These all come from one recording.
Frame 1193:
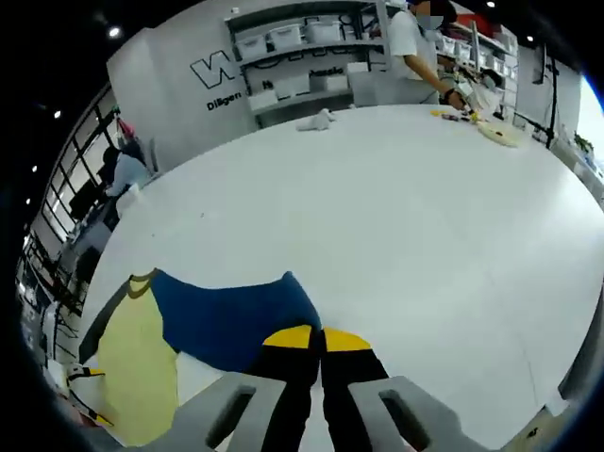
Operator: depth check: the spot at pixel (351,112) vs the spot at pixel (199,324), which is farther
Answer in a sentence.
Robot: The spot at pixel (351,112) is the more distant one.
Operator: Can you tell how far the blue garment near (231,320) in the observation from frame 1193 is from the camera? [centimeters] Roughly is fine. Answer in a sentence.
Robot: The blue garment near (231,320) in the observation from frame 1193 sits about 24 cm away.
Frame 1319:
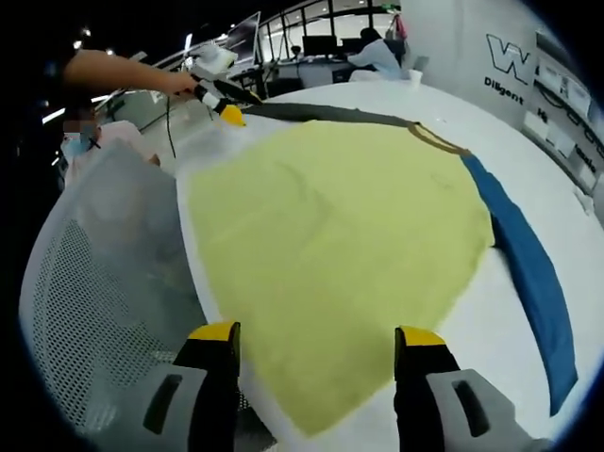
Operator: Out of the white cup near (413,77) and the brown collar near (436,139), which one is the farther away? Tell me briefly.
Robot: Looks like the white cup.
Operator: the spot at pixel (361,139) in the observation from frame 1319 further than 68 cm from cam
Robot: no
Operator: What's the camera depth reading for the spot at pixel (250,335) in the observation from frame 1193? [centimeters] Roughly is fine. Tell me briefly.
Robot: Close to 21 cm.
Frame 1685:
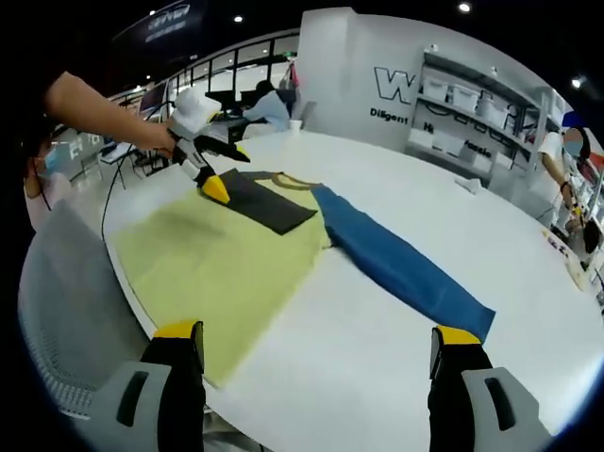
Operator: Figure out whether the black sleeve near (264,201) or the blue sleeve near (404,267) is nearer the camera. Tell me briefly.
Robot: The blue sleeve.
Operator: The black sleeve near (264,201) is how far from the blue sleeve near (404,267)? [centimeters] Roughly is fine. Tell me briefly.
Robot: Looks like 29 cm.
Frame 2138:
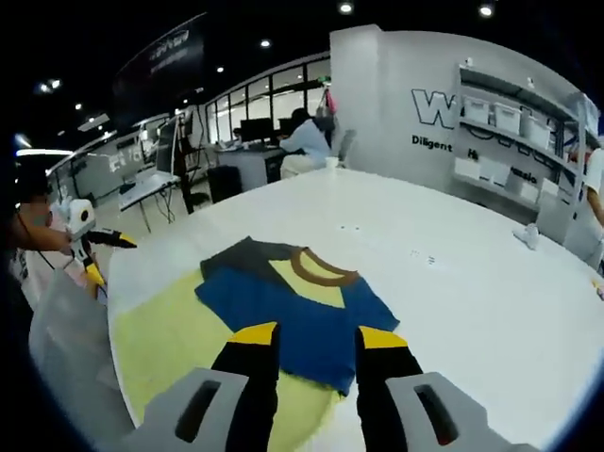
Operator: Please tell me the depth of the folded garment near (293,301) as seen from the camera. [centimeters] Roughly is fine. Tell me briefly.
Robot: Around 30 cm.
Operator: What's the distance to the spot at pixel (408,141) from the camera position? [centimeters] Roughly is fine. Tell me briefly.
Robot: Depth: 214 cm.
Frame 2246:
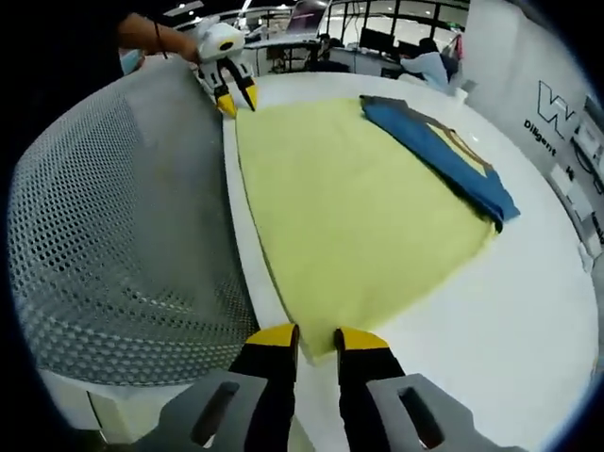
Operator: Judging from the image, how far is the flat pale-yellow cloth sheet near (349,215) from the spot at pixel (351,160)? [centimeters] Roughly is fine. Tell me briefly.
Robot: About 8 cm.
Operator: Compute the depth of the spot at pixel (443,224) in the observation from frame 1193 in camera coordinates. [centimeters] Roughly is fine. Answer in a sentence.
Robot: The depth is 28 cm.
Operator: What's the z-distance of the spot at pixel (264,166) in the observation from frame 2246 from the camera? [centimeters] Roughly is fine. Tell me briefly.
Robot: Estimated at 20 cm.
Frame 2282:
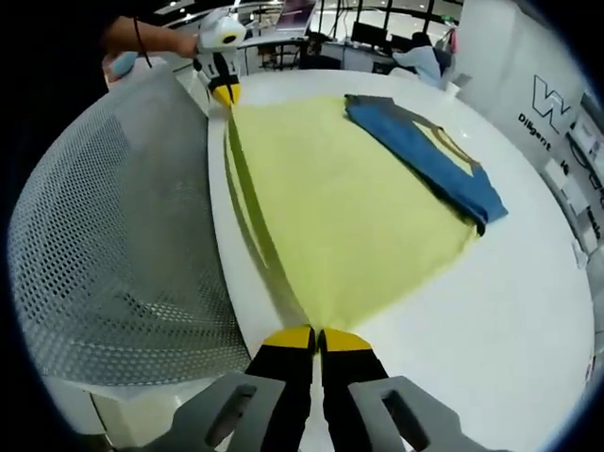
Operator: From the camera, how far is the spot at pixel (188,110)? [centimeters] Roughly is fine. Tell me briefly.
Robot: 24 cm or so.
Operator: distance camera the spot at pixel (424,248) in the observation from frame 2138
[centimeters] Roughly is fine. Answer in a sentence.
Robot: I'd estimate 42 cm.
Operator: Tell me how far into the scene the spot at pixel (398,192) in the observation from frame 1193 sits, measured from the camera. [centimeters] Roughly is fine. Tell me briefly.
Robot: Somewhere near 35 cm.
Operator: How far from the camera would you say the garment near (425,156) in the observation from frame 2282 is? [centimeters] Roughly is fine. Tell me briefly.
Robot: 26 cm from the camera.
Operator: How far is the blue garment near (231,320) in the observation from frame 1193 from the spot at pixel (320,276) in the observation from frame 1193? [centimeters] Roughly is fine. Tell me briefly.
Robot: Roughly 14 cm.
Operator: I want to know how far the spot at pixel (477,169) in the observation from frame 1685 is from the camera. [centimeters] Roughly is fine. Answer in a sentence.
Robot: I'd estimate 151 cm.
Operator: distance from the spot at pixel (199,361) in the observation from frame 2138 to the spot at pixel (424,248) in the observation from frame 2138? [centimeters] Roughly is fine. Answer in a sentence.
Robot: I get 49 cm.
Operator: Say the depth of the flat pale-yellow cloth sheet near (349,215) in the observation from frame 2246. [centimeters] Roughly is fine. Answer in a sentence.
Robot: The camera is 17 cm from the flat pale-yellow cloth sheet near (349,215) in the observation from frame 2246.
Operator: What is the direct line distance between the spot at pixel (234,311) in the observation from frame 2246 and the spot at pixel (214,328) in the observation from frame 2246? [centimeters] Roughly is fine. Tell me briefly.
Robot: About 3 cm, straight-line.
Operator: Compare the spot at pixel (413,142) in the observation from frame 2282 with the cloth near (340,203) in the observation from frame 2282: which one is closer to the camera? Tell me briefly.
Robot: The cloth near (340,203) in the observation from frame 2282.
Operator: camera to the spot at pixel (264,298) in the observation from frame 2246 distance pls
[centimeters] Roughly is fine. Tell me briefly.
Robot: Roughly 13 cm.
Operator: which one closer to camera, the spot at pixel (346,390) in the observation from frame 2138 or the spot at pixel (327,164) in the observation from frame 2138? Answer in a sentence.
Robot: That would be the spot at pixel (346,390) in the observation from frame 2138.
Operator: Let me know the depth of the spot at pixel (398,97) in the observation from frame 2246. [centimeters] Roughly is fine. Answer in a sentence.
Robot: The spot at pixel (398,97) in the observation from frame 2246 sits about 42 cm away.
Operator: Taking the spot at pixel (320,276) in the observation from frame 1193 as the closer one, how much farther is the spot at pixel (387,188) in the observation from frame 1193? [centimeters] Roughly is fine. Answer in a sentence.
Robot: My estimate is 10 cm.
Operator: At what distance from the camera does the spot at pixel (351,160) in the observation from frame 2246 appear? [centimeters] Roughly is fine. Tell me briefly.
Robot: About 22 cm.
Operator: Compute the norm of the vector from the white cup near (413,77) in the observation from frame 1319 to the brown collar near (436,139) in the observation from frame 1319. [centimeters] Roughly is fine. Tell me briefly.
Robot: Estimated: 72 cm.
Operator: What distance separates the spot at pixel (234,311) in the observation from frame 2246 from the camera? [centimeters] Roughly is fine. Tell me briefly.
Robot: Around 12 cm.
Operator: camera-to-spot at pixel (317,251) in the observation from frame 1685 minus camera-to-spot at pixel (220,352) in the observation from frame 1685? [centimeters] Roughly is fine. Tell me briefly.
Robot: Around 13 cm deeper.
